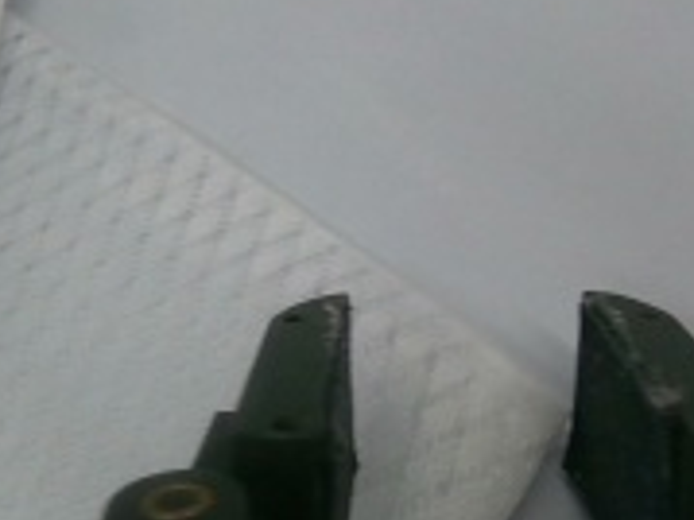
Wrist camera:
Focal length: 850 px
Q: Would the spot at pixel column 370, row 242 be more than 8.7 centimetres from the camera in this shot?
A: yes
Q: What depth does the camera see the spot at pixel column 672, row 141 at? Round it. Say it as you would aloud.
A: thirteen centimetres
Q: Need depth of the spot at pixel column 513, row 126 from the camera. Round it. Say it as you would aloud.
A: thirteen centimetres
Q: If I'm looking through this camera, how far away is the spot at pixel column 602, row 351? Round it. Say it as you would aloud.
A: eight centimetres
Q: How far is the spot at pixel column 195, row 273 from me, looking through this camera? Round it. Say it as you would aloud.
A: twelve centimetres
